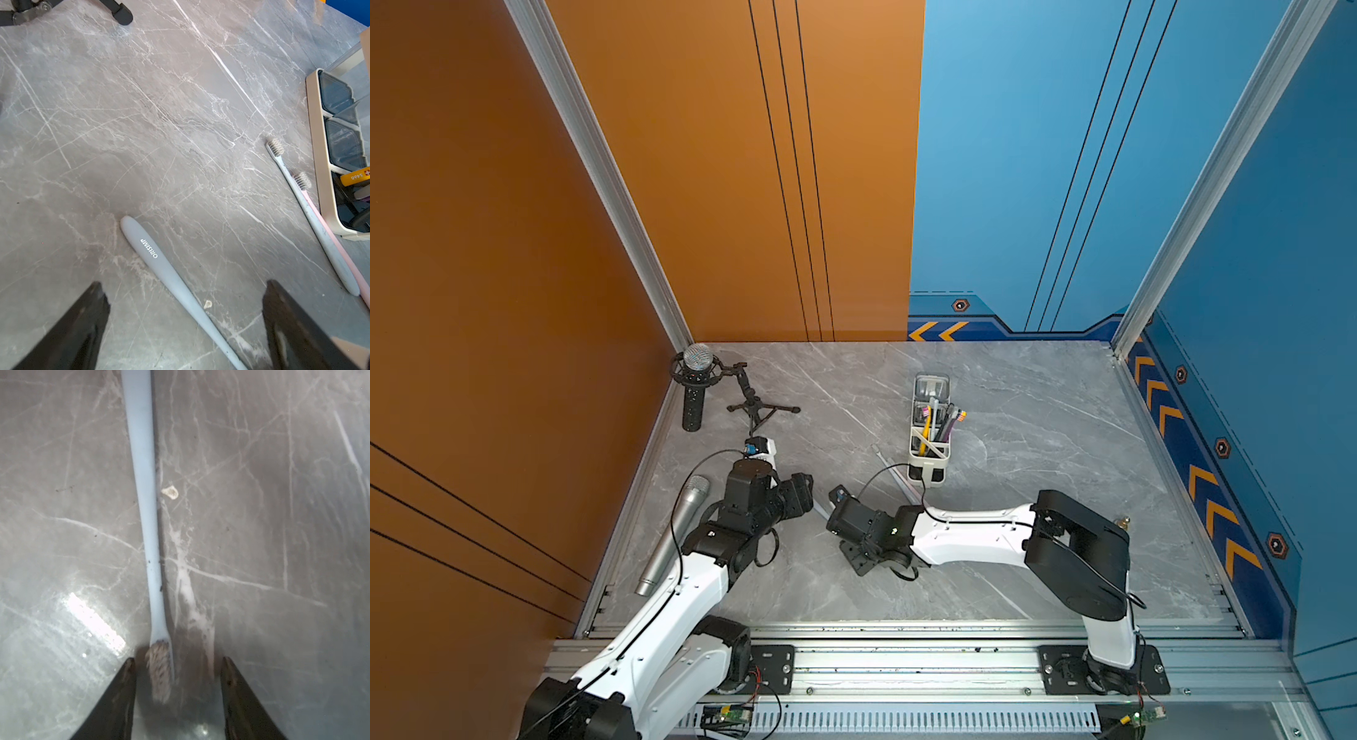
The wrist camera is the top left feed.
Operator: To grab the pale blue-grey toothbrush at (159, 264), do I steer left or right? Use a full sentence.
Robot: With respect to the fingers, the pale blue-grey toothbrush at (159, 264) is located on the left.
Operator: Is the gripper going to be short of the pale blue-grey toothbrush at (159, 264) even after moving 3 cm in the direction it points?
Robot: yes
